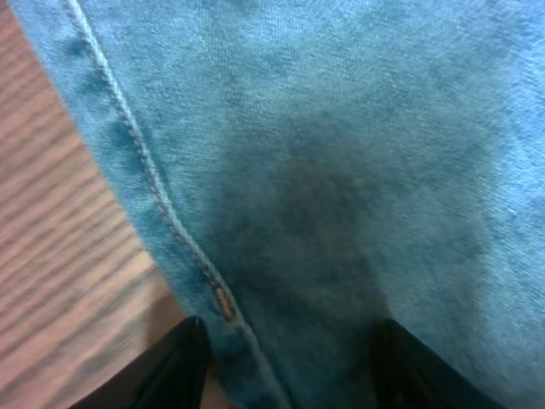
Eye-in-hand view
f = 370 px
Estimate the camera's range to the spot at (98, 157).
10.2 centimeters
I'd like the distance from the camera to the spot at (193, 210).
10.1 centimeters
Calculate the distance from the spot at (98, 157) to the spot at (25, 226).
2.7 centimeters
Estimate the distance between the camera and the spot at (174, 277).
10.1 centimeters
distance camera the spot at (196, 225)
10.1 centimeters
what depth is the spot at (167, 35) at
10.1 centimeters
